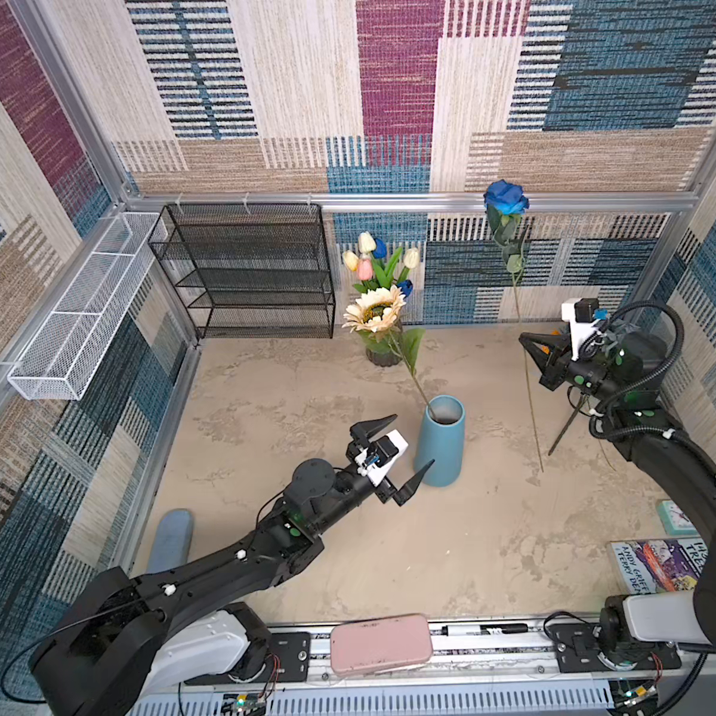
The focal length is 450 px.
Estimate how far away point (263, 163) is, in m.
0.915
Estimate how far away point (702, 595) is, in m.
0.476
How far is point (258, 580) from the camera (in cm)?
56.4
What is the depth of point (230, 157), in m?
0.901
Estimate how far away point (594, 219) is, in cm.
105.0
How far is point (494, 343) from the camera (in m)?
1.212
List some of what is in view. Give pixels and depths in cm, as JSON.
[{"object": "white wire mesh basket", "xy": [77, 332], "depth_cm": 75.4}, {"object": "black wire shelf rack", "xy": [238, 270], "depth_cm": 113.0}, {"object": "grey blue oval object", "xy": [172, 540], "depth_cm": 84.0}, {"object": "pink pencil case", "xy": [406, 641], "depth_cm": 74.7}]
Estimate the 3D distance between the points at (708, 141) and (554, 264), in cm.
37.8
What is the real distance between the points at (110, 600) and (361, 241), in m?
0.731
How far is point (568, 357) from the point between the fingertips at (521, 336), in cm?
10.8
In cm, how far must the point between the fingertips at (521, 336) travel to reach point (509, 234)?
17.6
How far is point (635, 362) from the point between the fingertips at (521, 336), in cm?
20.6
